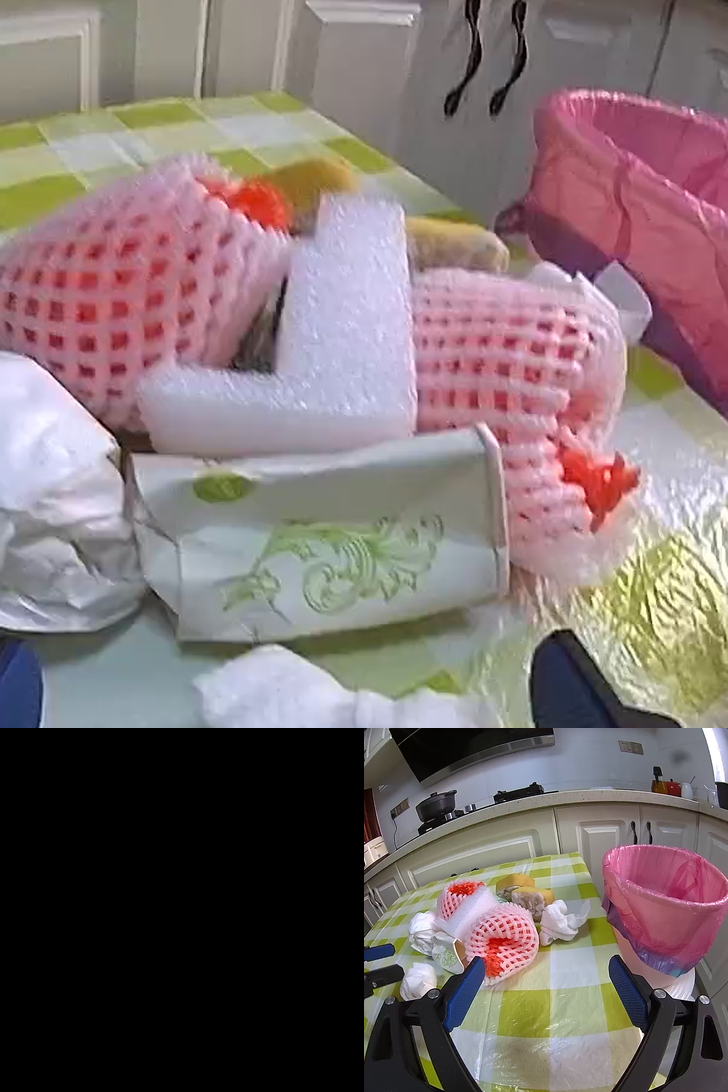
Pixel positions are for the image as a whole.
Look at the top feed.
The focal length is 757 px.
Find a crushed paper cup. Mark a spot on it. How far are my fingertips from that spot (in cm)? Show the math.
Where the fingertips would meet: at (286, 648), depth ~ 13.1 cm
Crushed paper cup: at (327, 537), depth ~ 19.1 cm
Ahead = object depth - fingertip depth = 19.1 - 13.1 = 6.0 cm
Right of the fingertips ~ 1.0 cm
Down from the fingertips ~ -1.3 cm
Distance = sqrt(ahead**2 + right**2 + down**2) = sqrt(6.0**2 + 1.0**2 + (-1.3)**2) = 6.2 cm
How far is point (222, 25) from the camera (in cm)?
51.2
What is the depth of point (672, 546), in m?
0.25
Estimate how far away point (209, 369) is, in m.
0.19
